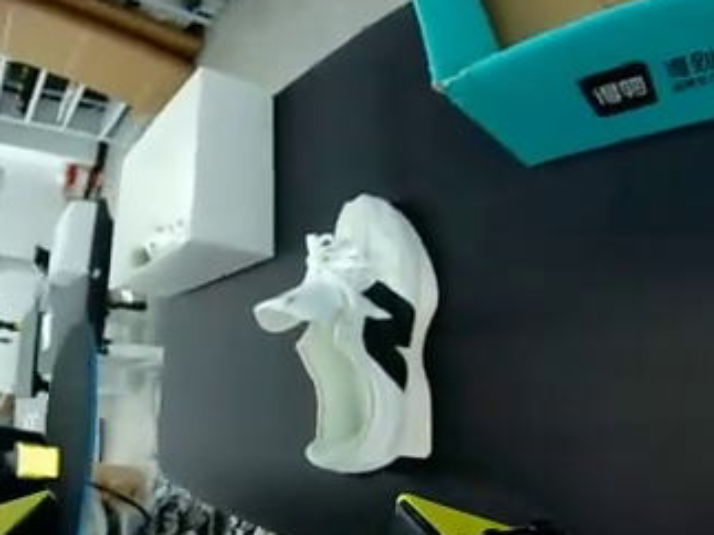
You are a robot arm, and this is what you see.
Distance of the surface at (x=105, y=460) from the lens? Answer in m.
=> 3.189 m.
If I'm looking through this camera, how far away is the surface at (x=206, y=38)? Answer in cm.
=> The depth is 318.7 cm.
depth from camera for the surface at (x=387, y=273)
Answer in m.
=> Depth: 0.466 m.
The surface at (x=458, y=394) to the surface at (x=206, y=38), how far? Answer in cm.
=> About 353.8 cm.
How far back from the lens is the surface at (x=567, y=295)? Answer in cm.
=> Close to 38.5 cm.
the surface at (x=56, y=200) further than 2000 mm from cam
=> Yes.
